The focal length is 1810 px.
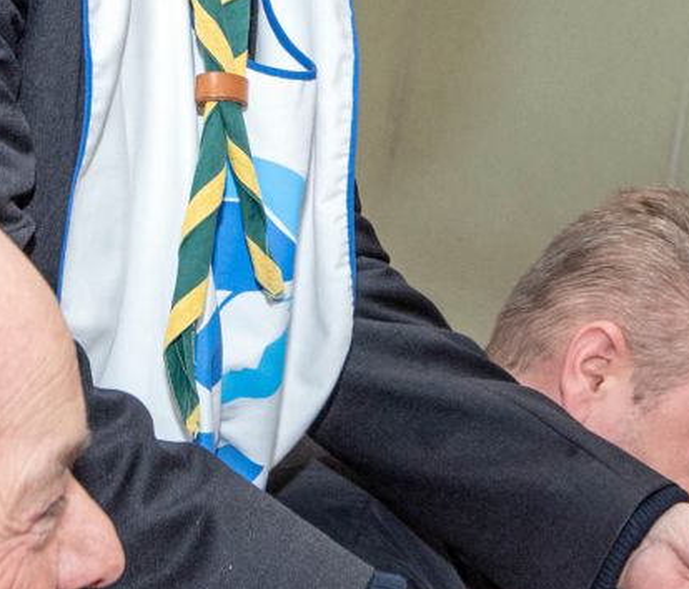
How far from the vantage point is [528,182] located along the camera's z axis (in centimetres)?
614

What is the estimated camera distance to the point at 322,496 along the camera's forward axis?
160 cm

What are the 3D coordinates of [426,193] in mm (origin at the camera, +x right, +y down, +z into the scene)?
(278, -340, 6118)

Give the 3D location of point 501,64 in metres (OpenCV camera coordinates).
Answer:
(0.53, -0.78, 6.13)

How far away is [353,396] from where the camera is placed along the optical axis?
154 cm

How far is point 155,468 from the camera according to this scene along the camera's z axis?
106 cm

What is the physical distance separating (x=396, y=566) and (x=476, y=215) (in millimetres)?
4635

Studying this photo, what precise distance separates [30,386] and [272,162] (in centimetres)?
54

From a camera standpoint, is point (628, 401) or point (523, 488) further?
point (628, 401)

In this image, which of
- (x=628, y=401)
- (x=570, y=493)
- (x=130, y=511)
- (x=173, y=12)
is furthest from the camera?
(x=628, y=401)

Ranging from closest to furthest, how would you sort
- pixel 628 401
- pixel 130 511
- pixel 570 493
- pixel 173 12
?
pixel 130 511, pixel 173 12, pixel 570 493, pixel 628 401

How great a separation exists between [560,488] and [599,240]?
1.62 feet

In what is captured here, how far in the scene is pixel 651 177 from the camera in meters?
6.16

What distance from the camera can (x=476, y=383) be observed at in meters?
1.54

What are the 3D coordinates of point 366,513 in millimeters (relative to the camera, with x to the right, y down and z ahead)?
(20, 190, 1590)

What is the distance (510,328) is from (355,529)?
1.46ft

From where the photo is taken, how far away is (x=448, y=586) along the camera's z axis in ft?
5.13

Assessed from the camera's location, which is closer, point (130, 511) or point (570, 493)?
point (130, 511)

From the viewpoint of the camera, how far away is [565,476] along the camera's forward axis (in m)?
1.50

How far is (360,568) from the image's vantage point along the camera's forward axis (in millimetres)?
1089

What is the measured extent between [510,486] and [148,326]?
382 mm

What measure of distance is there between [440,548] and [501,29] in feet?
15.4
